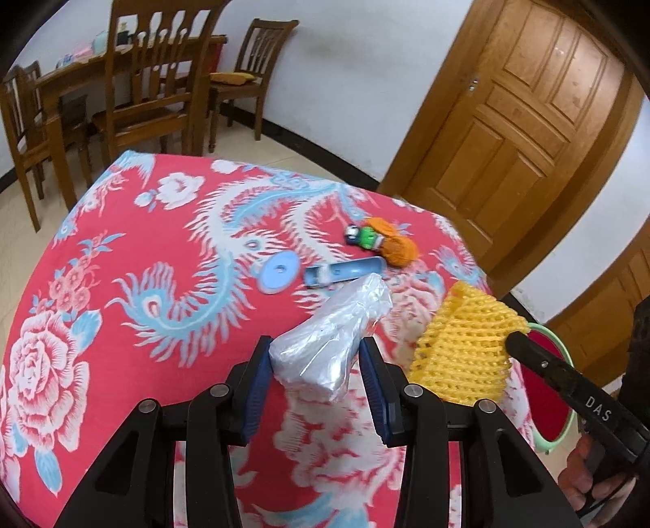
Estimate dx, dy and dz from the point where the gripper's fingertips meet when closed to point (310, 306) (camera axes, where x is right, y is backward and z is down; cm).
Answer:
(-0.8, -7.9, -1.1)

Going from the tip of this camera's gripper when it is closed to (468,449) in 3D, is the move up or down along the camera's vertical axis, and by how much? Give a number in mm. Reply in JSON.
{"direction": "down", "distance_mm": 21}

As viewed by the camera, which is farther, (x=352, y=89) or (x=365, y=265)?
(x=352, y=89)

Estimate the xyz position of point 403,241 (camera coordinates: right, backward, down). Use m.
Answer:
(0.089, -0.256, -0.040)

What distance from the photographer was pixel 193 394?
13.8cm

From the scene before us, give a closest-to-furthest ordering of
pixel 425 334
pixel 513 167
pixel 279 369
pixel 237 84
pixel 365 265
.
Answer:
pixel 279 369 → pixel 425 334 → pixel 365 265 → pixel 513 167 → pixel 237 84

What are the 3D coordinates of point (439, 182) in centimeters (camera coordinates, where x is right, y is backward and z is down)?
(74.5, -136.0, -59.6)

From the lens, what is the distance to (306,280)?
0.713 feet

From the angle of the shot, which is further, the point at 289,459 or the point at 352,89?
the point at 352,89

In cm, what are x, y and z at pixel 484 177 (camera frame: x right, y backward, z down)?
(96.0, -115.1, -58.6)

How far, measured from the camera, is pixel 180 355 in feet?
0.493

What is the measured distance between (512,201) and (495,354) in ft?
4.771

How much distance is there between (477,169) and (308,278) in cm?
146.7

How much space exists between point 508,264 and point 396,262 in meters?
1.388

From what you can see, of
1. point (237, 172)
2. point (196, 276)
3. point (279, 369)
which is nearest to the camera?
point (279, 369)

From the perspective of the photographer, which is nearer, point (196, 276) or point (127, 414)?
point (127, 414)

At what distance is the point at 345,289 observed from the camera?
132 millimetres

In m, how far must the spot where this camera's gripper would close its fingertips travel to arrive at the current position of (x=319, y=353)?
0.019

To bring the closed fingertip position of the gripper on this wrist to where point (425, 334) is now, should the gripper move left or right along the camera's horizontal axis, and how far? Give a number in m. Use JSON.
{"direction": "right", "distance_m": 0.075}

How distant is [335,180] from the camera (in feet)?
4.803

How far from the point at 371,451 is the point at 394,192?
1.458 m

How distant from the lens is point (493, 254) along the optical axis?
4.315 feet

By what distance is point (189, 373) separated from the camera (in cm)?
14.5

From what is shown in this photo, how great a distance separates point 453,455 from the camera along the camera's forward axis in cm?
15.5

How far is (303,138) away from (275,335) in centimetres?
162.4

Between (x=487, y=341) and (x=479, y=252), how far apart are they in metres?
1.535

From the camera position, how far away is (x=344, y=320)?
0.121 m
